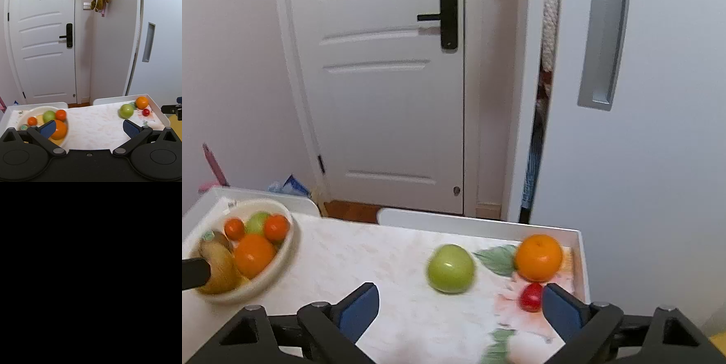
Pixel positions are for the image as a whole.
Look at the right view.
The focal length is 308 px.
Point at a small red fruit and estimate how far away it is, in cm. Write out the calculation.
Location: (530, 297)
Edge pixels: (528, 312), (532, 282)
Size in the image = √((532 - 528)² + (312 - 282)²) = 30 px
Real size ≈ 3.3 cm
Distance = focal length · real size / size in the image = 308 · 3.3 / 30 = 33.9 cm
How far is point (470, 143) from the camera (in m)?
1.27
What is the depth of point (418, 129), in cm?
127.8
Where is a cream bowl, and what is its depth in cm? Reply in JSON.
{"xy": [284, 246], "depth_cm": 35.1}
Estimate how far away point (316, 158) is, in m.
1.46
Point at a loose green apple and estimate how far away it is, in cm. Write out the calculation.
Location: (451, 268)
Edge pixels: (445, 293), (458, 245)
Size in the image = √((458 - 445)² + (293 - 245)²) = 50 px
Real size ≈ 5.5 cm
Distance = focal length · real size / size in the image = 308 · 5.5 / 50 = 33.9 cm
